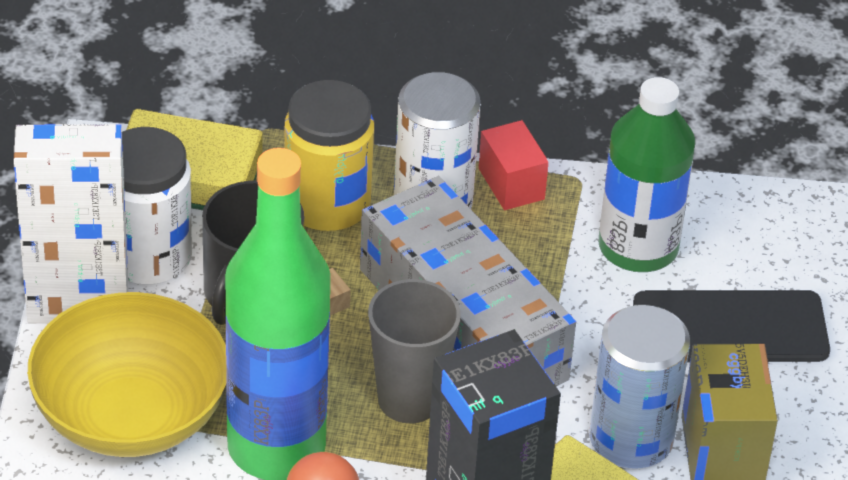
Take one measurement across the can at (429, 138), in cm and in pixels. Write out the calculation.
True size ≈ 6.4 cm
Edges: (397, 136), (476, 142)
Apparent size = √((476 - 397)² + (142 - 136)²) = 79 px
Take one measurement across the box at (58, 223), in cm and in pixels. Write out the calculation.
True size ≈ 8.1 cm
Edges: (19, 225), (125, 220)
Apparent size = √((125 - 19)² + (225 - 220)²) = 106 px
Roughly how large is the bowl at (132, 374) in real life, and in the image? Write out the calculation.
True size ≈ 15.1 cm
Edges: (27, 374), (225, 374)
Apparent size = 225 - 27 = 198 px
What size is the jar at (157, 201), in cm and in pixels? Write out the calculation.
True size ≈ 12.8 cm
Edges: (154, 127), (161, 281)
Apparent size = √((161 - 154)² + (281 - 127)²) = 154 px
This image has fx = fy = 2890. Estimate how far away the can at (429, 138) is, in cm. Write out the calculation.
Distance = focal length · true size / apparent size = 2890 · 6.4 / 79 = 234.1 cm
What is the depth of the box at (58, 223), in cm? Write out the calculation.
Distance = focal length · true size / apparent size = 2890 · 8.1 / 106 = 220.8 cm
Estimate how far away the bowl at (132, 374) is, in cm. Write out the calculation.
Distance = focal length · true size / apparent size = 2890 · 15.1 / 198 = 220.4 cm
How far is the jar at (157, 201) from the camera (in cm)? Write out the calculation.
Distance = focal length · true size / apparent size = 2890 · 12.8 / 154 = 240.2 cm
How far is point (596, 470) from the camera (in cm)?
218.2
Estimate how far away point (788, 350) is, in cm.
230.5
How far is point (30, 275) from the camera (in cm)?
226.0
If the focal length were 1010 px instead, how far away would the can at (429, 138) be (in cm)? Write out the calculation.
Distance = focal length · true size / apparent size = 1010 · 6.4 / 79 = 81.8 cm
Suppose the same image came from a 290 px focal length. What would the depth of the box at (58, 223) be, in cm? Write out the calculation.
Distance = focal length · true size / apparent size = 290 · 8.1 / 106 = 22.2 cm
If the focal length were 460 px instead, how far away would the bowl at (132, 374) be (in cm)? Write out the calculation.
Distance = focal length · true size / apparent size = 460 · 15.1 / 198 = 35.1 cm
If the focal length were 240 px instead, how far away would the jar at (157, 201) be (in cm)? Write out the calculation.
Distance = focal length · true size / apparent size = 240 · 12.8 / 154 = 19.9 cm
